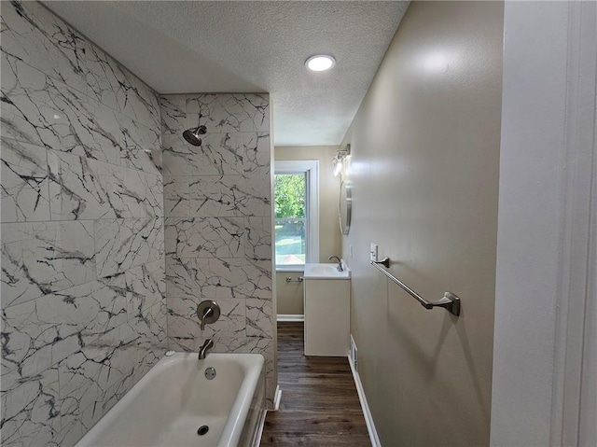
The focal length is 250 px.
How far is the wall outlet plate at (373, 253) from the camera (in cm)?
156.1
